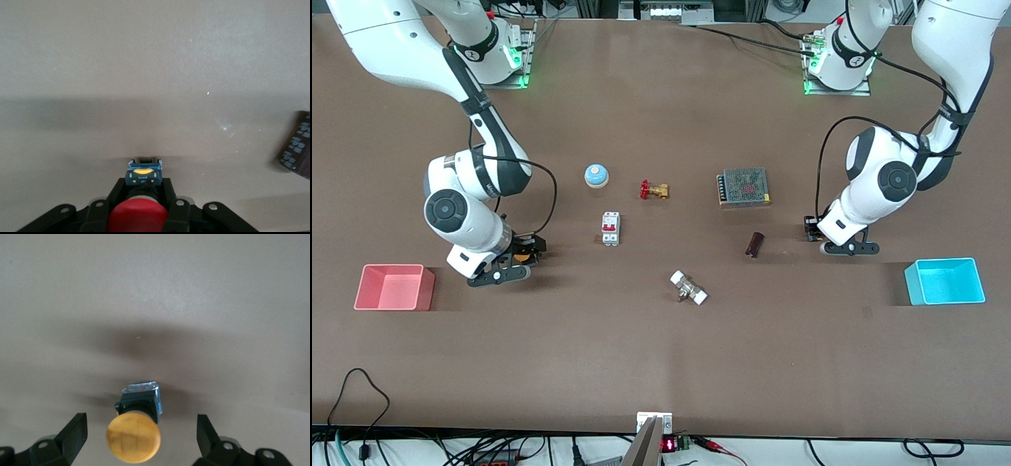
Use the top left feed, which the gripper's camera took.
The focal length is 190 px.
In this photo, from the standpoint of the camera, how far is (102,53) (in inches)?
6.47

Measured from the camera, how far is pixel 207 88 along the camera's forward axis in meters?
0.18

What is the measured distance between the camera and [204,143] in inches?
7.31

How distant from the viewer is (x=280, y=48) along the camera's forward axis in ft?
0.57

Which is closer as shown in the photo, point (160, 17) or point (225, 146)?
point (160, 17)

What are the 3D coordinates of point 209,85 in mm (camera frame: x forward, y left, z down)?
(175, -50, -31)

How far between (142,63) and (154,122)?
55 millimetres

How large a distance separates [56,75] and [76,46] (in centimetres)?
3.2

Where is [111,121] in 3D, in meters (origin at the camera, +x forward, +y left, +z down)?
(0.176, 0.043, 0.003)

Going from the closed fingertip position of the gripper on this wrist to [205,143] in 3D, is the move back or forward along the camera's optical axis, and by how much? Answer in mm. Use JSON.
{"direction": "forward", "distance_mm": 21}

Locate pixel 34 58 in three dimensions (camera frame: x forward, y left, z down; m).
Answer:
(0.162, 0.106, -0.052)

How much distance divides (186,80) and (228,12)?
6.9 centimetres

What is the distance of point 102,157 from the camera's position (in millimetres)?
182

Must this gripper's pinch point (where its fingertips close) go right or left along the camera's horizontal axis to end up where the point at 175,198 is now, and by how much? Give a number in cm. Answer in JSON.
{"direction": "right", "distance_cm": 2.3}

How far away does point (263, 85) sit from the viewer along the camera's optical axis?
0.585ft

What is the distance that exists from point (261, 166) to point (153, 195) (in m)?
0.13

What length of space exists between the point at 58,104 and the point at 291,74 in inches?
8.66

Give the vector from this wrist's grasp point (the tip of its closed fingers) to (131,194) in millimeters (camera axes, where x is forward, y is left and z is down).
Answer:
(-39, 6, -11)

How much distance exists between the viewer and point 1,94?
6.53 inches

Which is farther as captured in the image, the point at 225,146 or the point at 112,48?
the point at 225,146

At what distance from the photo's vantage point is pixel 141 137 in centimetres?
18.1

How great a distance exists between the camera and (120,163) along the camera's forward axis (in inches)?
7.27

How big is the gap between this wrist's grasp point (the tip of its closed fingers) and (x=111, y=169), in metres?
0.04

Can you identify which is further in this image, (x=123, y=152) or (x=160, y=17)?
(x=123, y=152)

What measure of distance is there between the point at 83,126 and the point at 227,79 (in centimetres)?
14.2
